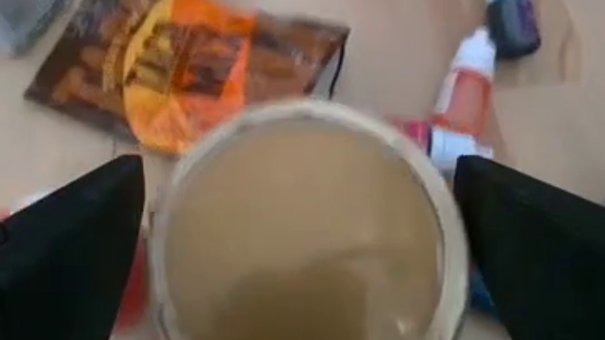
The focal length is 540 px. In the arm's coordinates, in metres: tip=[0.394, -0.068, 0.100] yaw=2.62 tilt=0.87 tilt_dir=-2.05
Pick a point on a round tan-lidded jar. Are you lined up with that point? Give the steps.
Round tan-lidded jar: pixel (300, 244)
Where the gripper would land if lowered straight down: (304, 183)
Gap right in the picture ≈ -0.002 m
Gap up in the picture ≈ -0.015 m
Picture right, in the arm's axes = (cos(yaw), sin(yaw)) = (cos(2.62), sin(2.62)) = (-0.867, 0.498)
Picture up, in the arm's axes = (-sin(yaw), cos(yaw)) = (-0.498, -0.867)
Move = gap right * picture right + gap up * picture up = -0.002 * (-0.867, 0.498) + (-0.015) * (-0.498, -0.867) = (0.009, 0.012) m
New position = tip + move = (0.394, -0.068) + (0.009, 0.012) = (0.403, -0.056) m
Distance to move = sqrt(0.009^2 + 0.012^2) = 0.015 m
Lined up (within 0.02 m)? 0.015 < 0.02, so yes
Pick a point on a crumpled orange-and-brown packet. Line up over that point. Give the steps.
Crumpled orange-and-brown packet: pixel (185, 69)
Where the gripper would land if lowered straight down: (304, 183)
Gap right in the picture ≈ -0.044 m
Gap up in the picture ≈ 0.082 m
Picture right, in the arm's axes = (cos(yaw), sin(yaw)) = (cos(2.62), sin(2.62)) = (-0.867, 0.498)
Picture up, in the arm's axes = (-sin(yaw), cos(yaw)) = (-0.498, -0.867)
Move = gap right * picture right + gap up * picture up = -0.044 * (-0.867, 0.498) + 0.082 * (-0.498, -0.867) = (-0.003, -0.093) m
New position = tip + move = (0.394, -0.068) + (-0.003, -0.093) = (0.391, -0.161) m
Distance to move = sqrt((-0.003)^2 + (-0.093)^2) = 0.093 m
Lined up to begin with (within 0.02 m)? 0.093 >= 0.02, so no
